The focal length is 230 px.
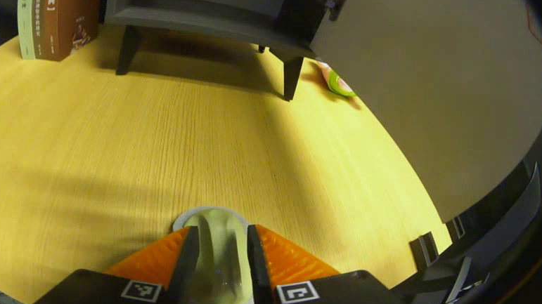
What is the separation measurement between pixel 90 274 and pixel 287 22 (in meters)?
0.599

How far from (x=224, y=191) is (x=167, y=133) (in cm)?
11.7

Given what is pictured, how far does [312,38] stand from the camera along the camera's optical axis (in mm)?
365

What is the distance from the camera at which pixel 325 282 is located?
8.2 cm

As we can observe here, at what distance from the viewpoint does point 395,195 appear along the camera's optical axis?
0.376 metres

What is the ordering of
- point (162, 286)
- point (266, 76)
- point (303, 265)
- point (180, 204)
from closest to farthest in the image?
point (162, 286)
point (303, 265)
point (180, 204)
point (266, 76)

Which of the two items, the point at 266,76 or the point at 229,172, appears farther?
the point at 266,76

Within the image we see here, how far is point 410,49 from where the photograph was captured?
0.192 m

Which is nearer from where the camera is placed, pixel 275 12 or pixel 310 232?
pixel 310 232

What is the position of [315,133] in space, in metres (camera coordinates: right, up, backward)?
(0.082, 0.037, -0.402)

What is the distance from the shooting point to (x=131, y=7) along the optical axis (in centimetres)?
25.5

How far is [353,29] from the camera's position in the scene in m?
0.263

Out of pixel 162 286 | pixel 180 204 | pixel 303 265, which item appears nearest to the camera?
pixel 162 286

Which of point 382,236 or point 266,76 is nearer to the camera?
point 382,236

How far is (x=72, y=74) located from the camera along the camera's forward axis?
10.19 inches

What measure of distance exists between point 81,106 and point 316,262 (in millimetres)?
349

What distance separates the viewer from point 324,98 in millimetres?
510

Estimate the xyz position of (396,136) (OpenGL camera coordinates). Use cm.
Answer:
(13.8, 1.4, -21.8)

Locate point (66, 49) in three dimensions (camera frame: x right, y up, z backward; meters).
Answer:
(-0.408, 0.228, -0.268)

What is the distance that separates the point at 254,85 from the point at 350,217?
1.074 ft

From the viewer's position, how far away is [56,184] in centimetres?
15.8

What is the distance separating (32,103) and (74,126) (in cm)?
11.3

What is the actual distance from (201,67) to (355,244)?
0.448 m
